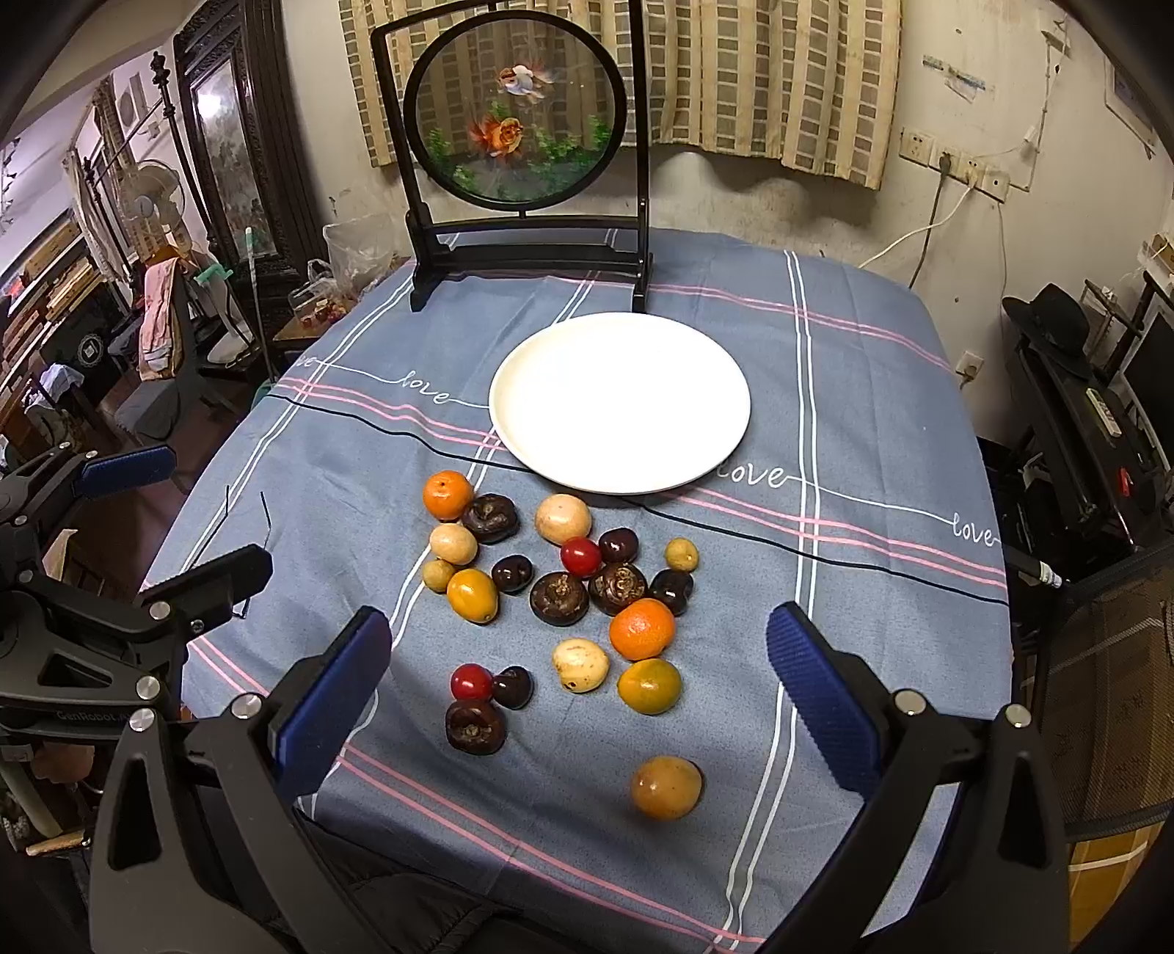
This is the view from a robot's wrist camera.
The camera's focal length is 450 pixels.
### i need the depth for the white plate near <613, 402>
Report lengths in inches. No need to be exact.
Close to 18in.

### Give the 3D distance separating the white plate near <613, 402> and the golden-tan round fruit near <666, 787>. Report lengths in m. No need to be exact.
About 0.36m.

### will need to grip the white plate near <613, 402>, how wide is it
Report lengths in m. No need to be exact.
Best guess: 0.26m.

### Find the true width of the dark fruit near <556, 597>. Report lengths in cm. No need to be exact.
Looks like 4cm.

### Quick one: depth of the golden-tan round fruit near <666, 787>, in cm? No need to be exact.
The golden-tan round fruit near <666, 787> sits about 23cm away.

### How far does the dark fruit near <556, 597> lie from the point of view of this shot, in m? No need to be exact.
The camera is 0.33m from the dark fruit near <556, 597>.

